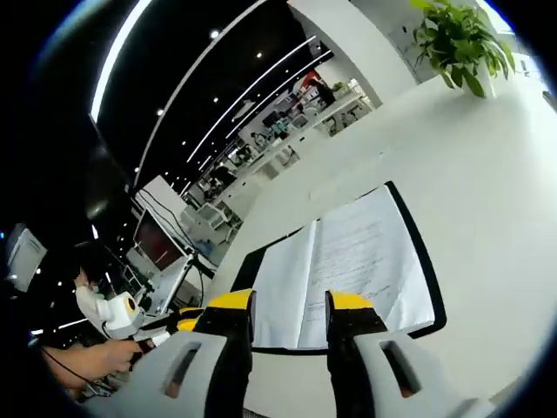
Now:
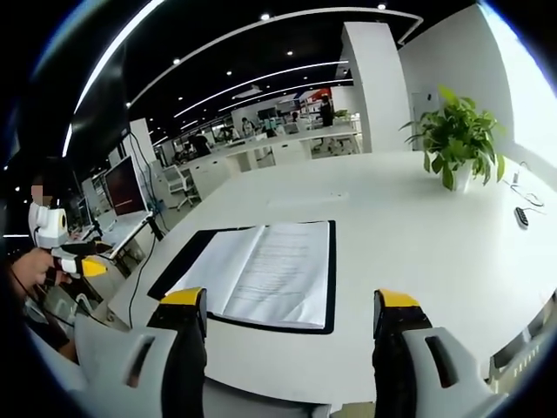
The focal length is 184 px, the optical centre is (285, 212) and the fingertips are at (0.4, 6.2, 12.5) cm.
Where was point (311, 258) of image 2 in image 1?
[385, 235]
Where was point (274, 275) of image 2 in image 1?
[349, 275]
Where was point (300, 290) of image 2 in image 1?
[389, 282]
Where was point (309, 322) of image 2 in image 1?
[415, 323]
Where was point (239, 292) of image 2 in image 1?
[312, 312]
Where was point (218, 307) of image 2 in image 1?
[290, 340]
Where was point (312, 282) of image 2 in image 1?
[400, 266]
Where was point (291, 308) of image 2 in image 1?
[386, 313]
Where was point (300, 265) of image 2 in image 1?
[376, 249]
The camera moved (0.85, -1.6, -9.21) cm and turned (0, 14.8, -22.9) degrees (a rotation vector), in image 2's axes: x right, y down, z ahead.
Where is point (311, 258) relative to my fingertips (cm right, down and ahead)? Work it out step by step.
Match in image 1: (385, 235)
Lens distortion: too large to triangulate
Estimated depth ~ 38.1 cm
Right of the camera = (x - centre x) * depth / focal length = (311 - 285) * 38.1 / 184 = 5.4 cm
Down from the camera = (y - centre y) * depth / focal length = (258 - 212) * 38.1 / 184 = 9.5 cm
From the fingertips = (right, down, depth) - fingertips = (5.4, 9.5, 38.1) - (0.4, 6.2, 12.5) = (5.0, 3.3, 25.6) cm
Between the fingers? no
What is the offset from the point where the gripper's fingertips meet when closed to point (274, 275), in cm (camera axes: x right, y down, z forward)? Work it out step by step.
Match in image 1: (349, 275)
Lens distortion: small
Without the rotation = (349, 275) rotated by (0, -14.8, 22.9) degrees = (272, 283)
Shift in y = 283 - 275 = 8 px, too small to triangulate
Estimated depth ~ 35.8 cm
Right of the camera ~ -2.3 cm
Down from the camera ~ 12.7 cm
From the fingertips = (right, down, depth) - fingertips = (-2.3, 12.7, 35.8) - (0.4, 6.2, 12.5) = (-2.7, 6.5, 23.3) cm
Between the fingers? no
